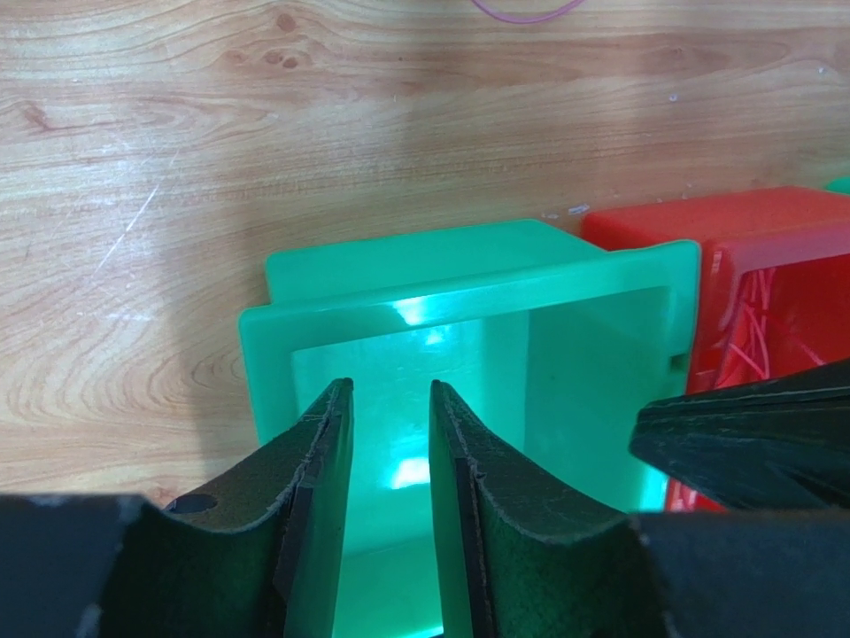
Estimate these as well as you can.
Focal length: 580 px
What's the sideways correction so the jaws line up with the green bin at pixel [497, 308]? right: 0.03 meters
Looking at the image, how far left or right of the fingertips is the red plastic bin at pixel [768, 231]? right: 0.11 meters
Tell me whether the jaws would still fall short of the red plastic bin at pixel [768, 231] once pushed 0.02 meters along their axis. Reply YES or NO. YES
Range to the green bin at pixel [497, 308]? 0.14 meters
